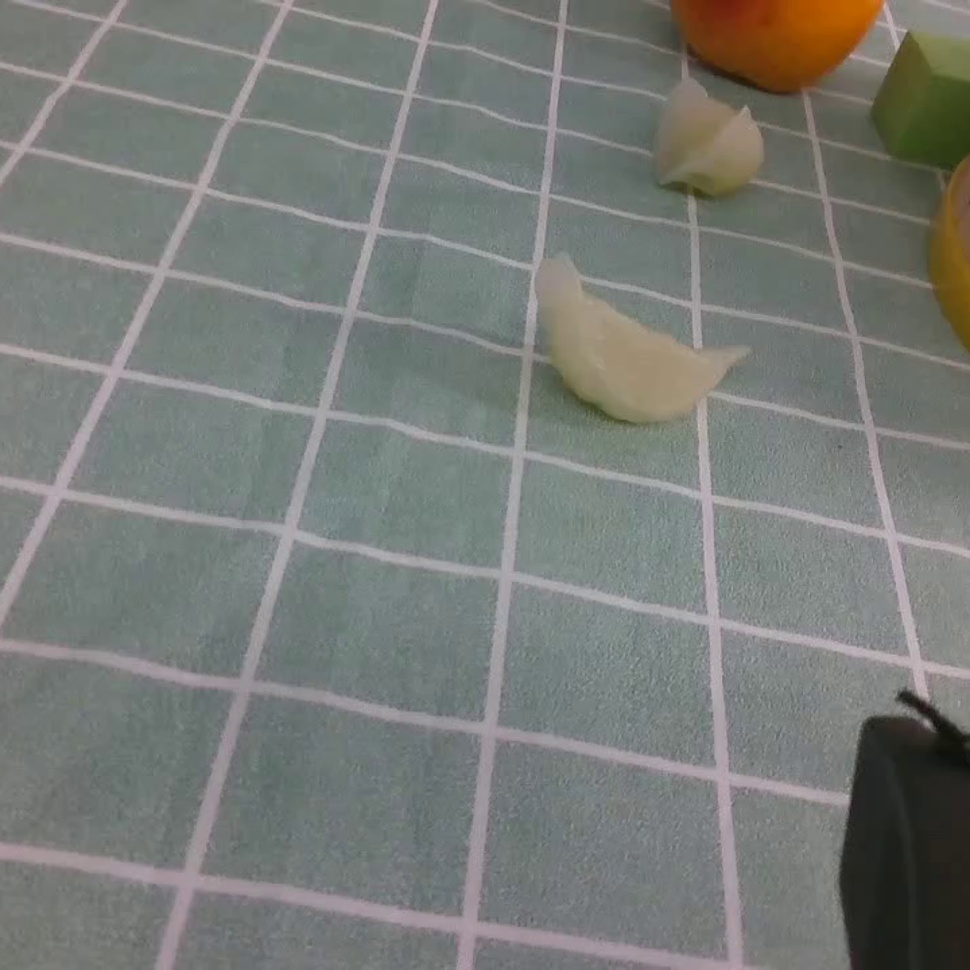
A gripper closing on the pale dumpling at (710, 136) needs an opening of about 3.7 cm.
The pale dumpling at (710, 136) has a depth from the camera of 40.0 cm.
